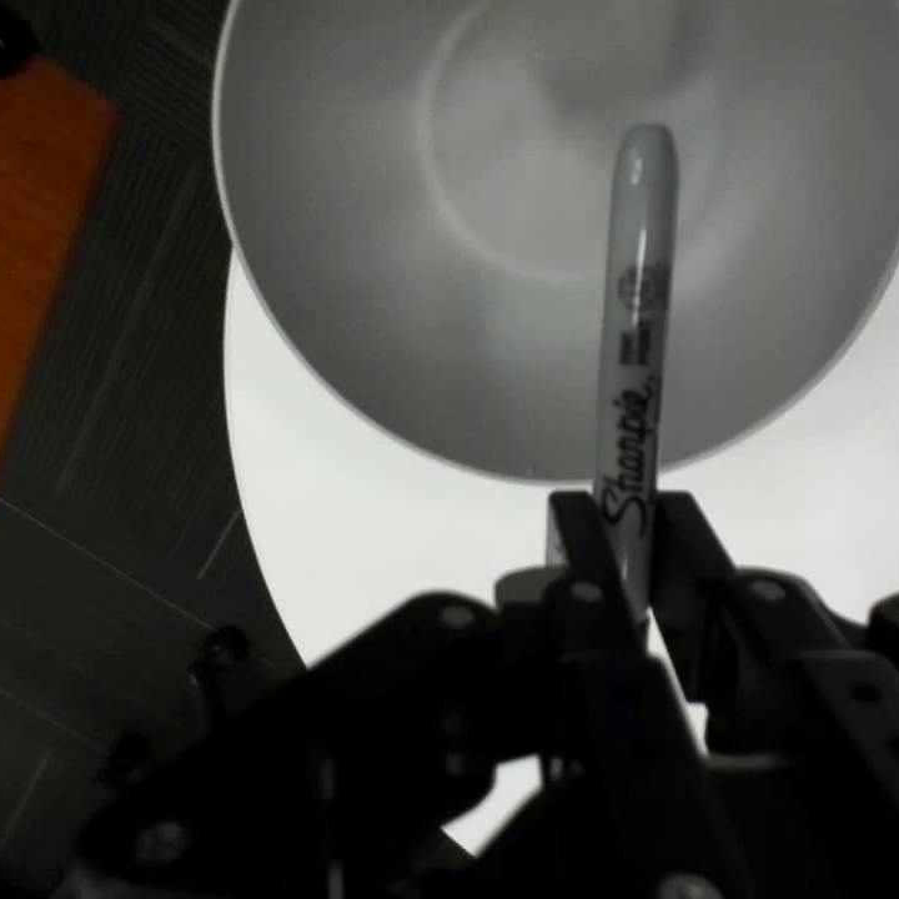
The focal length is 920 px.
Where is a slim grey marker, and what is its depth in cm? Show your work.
Pixel: (639, 314)
Endpoints: (599, 374), (661, 378)
Span in the image = √((661 − 599)² + (378 − 374)²) = 62 px
Actual span ≈ 1.1 cm
Distance from the camera = focal length × actual span ÷ span in the image = 920 × 1.1 ÷ 62 = 16.3 cm
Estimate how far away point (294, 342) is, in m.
0.259
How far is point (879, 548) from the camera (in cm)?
32.8
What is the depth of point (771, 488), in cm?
32.8
